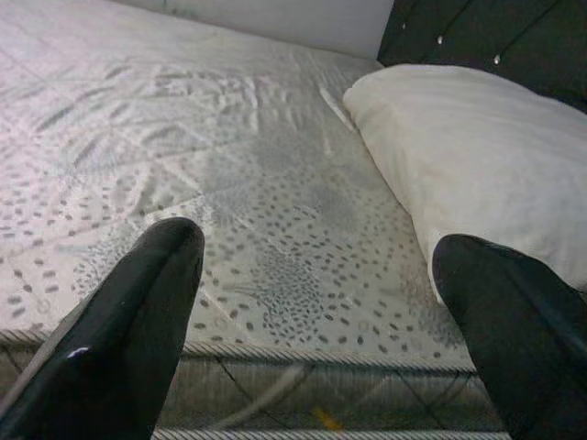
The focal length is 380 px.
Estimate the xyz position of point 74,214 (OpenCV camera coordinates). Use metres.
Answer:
(-0.218, -0.005, 0.365)

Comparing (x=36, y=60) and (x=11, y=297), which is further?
(x=36, y=60)

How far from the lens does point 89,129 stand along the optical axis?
0.51 metres

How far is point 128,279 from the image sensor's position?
0.07 metres

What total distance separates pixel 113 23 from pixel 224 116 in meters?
0.64

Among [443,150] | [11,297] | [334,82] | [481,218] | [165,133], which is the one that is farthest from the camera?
[334,82]

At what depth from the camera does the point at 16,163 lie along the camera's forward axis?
41.1 centimetres

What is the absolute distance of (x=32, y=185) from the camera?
1.267 feet

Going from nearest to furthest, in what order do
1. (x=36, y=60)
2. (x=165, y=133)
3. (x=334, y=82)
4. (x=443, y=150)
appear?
(x=443, y=150)
(x=165, y=133)
(x=36, y=60)
(x=334, y=82)

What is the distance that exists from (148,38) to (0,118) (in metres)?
0.61

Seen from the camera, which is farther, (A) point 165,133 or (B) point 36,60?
(B) point 36,60

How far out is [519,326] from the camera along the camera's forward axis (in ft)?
0.23

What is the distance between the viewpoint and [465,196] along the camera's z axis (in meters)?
0.39

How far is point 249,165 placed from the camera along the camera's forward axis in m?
0.54

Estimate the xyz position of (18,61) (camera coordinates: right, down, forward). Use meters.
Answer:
(-0.486, -0.276, 0.650)

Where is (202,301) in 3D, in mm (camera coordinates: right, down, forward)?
(-80, 69, 315)

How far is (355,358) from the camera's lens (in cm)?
30.7

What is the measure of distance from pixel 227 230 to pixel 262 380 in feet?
0.54

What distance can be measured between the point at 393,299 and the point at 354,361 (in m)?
0.10

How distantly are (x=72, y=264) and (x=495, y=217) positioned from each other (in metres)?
0.39

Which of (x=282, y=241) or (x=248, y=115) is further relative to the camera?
(x=248, y=115)

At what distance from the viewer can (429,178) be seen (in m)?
0.45

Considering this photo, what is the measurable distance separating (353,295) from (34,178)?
35.8 cm
